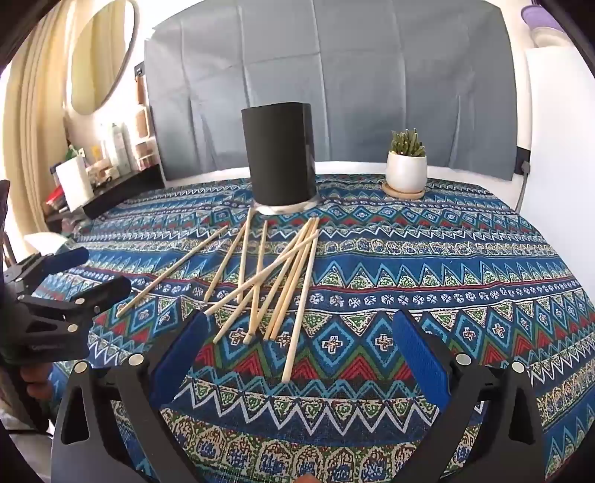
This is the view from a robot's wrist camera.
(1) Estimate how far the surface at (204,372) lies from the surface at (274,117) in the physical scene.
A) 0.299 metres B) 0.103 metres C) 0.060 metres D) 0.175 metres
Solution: A
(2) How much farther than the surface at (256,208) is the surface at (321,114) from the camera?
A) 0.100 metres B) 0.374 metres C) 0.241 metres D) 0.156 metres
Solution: D
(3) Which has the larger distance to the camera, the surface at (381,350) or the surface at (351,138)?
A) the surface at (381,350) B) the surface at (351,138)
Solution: B
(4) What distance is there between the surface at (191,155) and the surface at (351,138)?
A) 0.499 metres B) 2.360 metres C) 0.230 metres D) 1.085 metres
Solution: A
